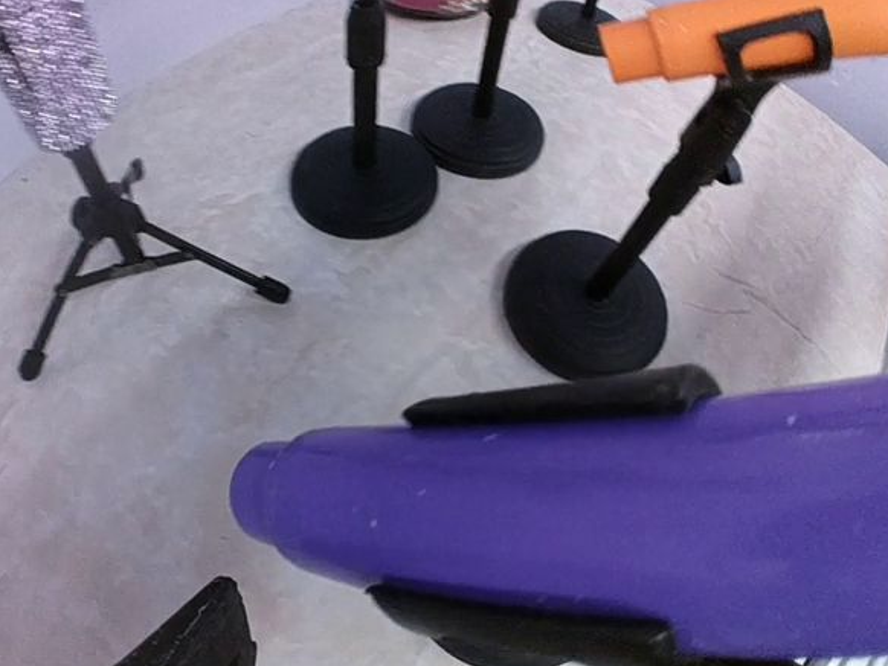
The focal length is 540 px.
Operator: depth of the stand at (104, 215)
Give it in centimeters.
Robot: 26.4
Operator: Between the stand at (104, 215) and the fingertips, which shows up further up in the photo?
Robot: the stand at (104, 215)
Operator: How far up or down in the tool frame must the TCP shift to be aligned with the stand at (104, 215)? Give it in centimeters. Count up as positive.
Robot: 3.5
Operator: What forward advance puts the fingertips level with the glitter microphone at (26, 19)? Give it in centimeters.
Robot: 7.0
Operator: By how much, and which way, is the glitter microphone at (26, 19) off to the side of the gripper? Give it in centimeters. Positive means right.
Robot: -11.9
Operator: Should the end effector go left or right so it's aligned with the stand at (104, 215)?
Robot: left
